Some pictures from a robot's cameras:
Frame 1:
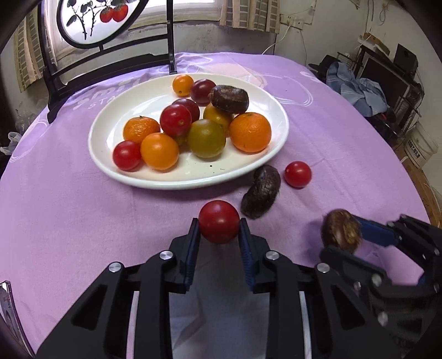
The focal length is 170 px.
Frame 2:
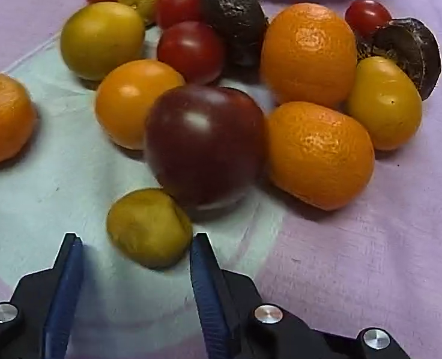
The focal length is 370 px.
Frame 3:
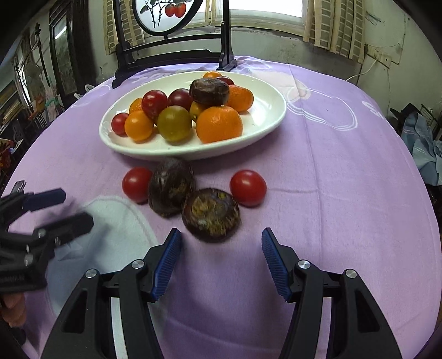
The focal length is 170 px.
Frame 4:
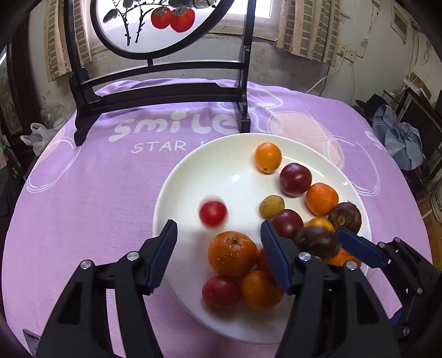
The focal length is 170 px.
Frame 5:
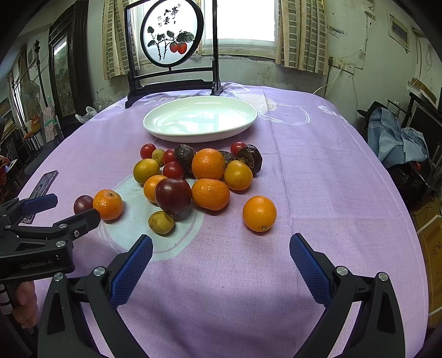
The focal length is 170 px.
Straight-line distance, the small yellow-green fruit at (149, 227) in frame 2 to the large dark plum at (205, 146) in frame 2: 3 cm.
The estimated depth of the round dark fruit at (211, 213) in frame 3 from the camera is 11 cm.
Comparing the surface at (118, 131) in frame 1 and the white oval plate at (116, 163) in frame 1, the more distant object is the surface at (118, 131) in frame 1.
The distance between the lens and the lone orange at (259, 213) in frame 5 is 17 cm.
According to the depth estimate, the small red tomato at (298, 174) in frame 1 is 16 cm from the camera.
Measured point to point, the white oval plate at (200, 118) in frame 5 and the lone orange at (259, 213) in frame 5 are 30 cm apart.
